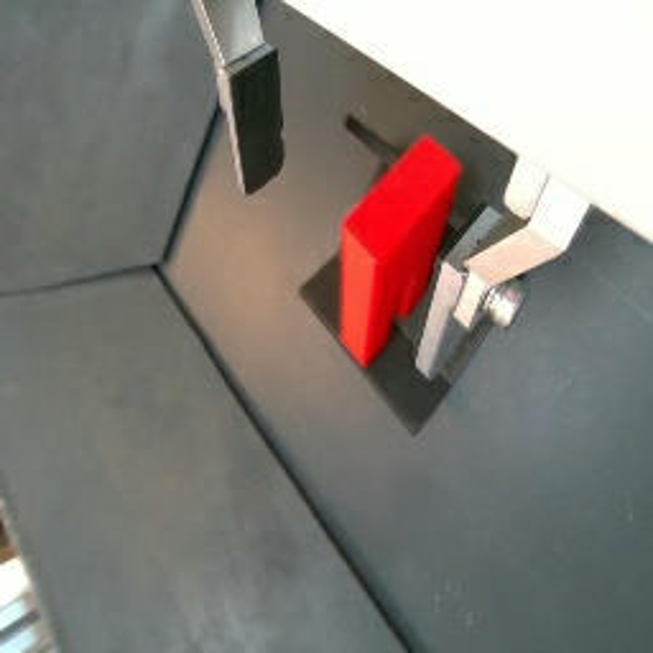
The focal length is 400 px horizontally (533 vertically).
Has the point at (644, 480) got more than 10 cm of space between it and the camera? Yep.
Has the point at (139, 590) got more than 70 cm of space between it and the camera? Nope.
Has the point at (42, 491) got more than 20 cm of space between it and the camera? Yep.
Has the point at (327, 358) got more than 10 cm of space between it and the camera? Yep.
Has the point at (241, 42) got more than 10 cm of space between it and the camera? Yep.
